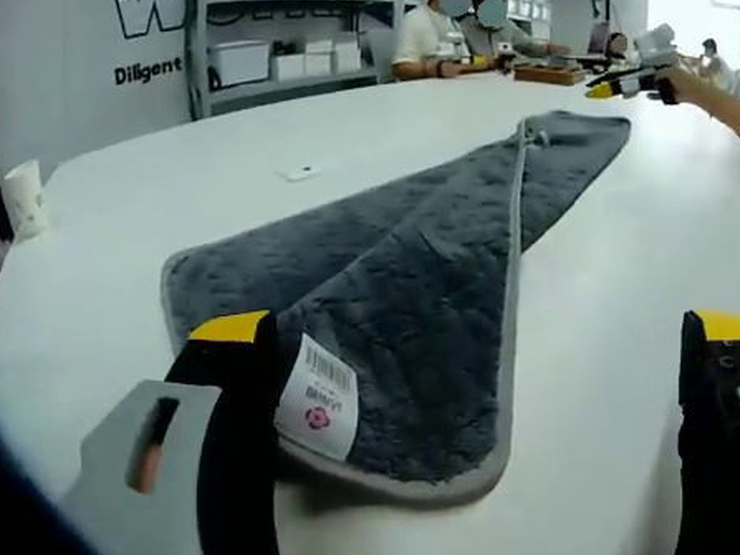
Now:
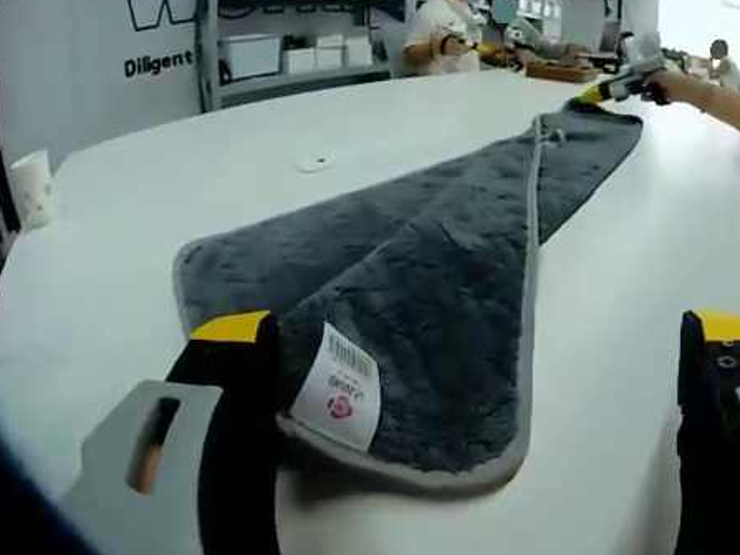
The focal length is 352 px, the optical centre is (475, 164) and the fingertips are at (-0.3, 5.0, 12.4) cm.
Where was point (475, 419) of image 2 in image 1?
[453, 430]
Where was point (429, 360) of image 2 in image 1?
[409, 370]
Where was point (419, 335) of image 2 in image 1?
[399, 346]
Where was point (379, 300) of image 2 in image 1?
[359, 311]
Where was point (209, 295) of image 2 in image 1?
[196, 306]
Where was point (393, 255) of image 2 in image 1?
[374, 266]
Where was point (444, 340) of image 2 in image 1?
[424, 350]
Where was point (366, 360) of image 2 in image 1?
[345, 371]
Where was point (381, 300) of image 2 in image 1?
[361, 311]
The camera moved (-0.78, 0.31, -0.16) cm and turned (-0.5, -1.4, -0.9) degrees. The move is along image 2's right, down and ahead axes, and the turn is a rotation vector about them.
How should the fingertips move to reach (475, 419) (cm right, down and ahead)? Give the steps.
In image 1: (453, 430)
Lens distortion: too large to triangulate
Estimated depth ≈ 12.1 cm
Right of the camera ≈ 0.0 cm
Down from the camera ≈ 10.9 cm
Offset = (right, down, depth) − fingertips = (0.0, 10.9, 12.1) − (-0.3, 5.0, 12.4) = (0.3, 5.9, -0.3) cm
Is that point where the fingertips would close? no
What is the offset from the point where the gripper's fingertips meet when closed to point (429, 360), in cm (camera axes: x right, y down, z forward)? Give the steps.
In image 1: (409, 370)
Lens distortion: too large to triangulate
Estimated depth ≈ 14.8 cm
Right of the camera ≈ -2.2 cm
Down from the camera ≈ 9.4 cm
Offset = (right, down, depth) − fingertips = (-2.2, 9.4, 14.8) − (-0.3, 5.0, 12.4) = (-1.9, 4.4, 2.4) cm
Is that point where the fingertips would close? no
